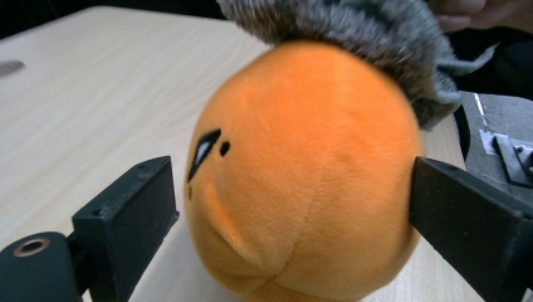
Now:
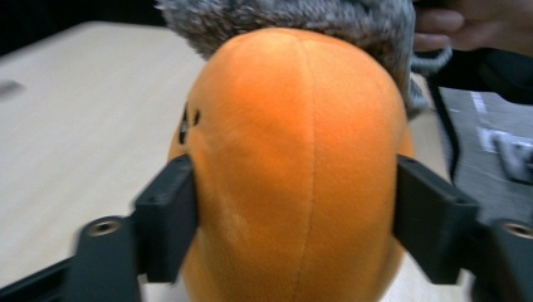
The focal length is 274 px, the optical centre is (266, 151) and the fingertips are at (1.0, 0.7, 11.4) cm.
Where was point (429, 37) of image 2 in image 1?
[451, 18]
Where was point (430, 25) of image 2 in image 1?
[453, 7]
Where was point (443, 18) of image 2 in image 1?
[466, 1]
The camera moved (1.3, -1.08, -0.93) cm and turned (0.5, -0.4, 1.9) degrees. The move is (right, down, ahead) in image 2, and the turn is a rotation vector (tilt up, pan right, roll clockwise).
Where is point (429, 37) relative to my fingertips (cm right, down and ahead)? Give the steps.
In image 1: (451, 18)
Lens distortion: small
Without the rotation = (451, 18) rotated by (-0.5, 0.4, -1.9) degrees = (449, 14)
Parallax in y = 14 - 37 = -23 px
Pixels from centre = 14 - 151 = -137 px
Depth = (focal length × move down - pixels from centre × move ahead) / parallax = (274 × (-1.08) - (-137) × (-0.93)) / (-23) = (-295.92 - 127.41) / (-23) = -423.33 / (-23) = 18.4 cm
Right of the camera ≈ 11.1 cm
Down from the camera ≈ -7.8 cm
Offset = (right, down, depth) - fingertips = (11.1, -7.8, 18.4) - (1.0, 0.7, 11.4) = (10.1, -8.5, 7.0) cm
Is that point where the fingertips would close? no
